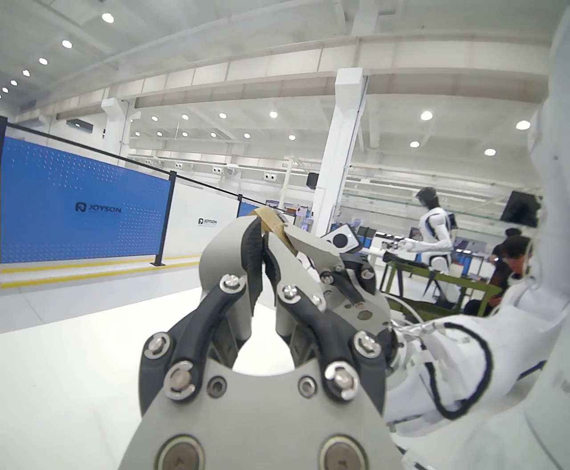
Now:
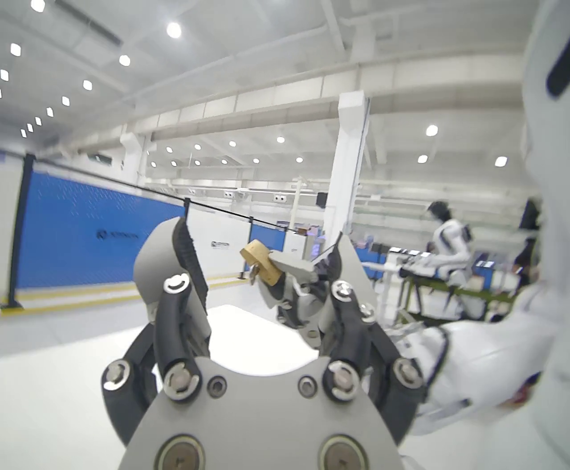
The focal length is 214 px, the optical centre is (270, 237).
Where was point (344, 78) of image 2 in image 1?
[342, 52]
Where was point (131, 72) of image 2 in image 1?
[115, 31]
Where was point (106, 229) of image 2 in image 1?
[86, 202]
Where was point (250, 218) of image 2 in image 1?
[239, 195]
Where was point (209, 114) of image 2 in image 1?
[198, 81]
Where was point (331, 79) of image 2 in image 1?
[330, 52]
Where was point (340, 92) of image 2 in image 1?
[338, 68]
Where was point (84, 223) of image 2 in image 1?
[62, 194]
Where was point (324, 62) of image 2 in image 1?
[324, 33]
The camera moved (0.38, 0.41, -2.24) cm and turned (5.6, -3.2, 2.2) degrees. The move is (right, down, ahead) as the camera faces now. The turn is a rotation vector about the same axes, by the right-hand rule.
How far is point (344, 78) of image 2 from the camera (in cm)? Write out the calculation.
In image 1: (342, 52)
Lens distortion: too large to triangulate
Estimated depth ≈ 660.7 cm
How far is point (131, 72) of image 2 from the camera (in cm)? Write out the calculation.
In image 1: (115, 31)
Lens distortion: too large to triangulate
Estimated depth ≈ 829.5 cm
